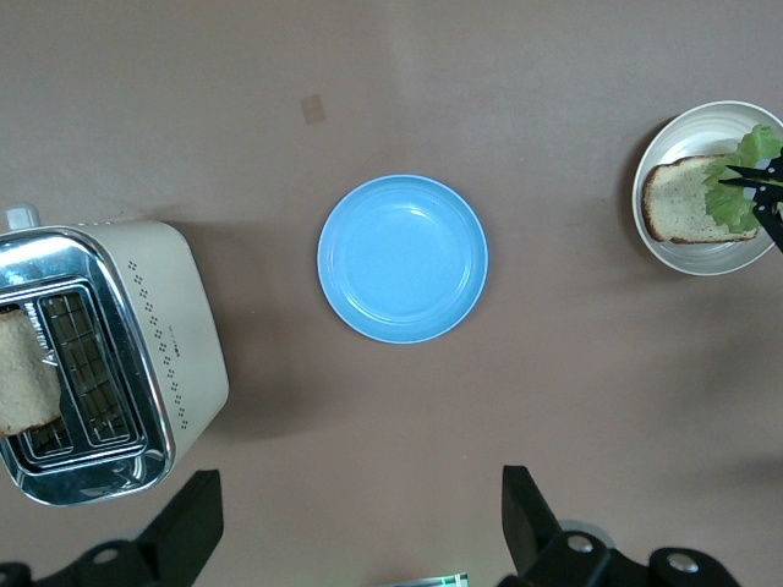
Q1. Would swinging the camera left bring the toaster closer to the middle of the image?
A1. yes

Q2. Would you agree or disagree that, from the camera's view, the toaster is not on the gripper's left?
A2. disagree

